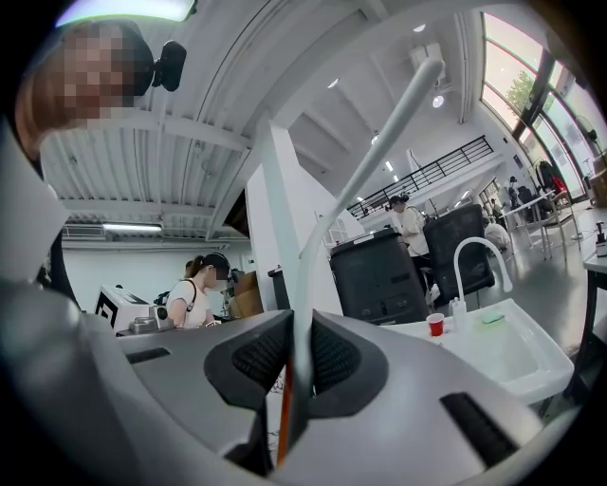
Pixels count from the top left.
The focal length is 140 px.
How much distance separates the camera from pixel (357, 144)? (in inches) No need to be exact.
About 209 in.
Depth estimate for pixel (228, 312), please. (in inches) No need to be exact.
The depth is 72 in.
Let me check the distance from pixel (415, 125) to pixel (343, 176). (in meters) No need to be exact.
Roughly 3.80 m in a straight line.
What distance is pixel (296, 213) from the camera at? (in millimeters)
The camera is 895 mm from pixel (296, 213).
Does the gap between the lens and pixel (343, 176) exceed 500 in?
nope
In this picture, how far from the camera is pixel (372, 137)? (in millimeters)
Approximately 4860 mm.
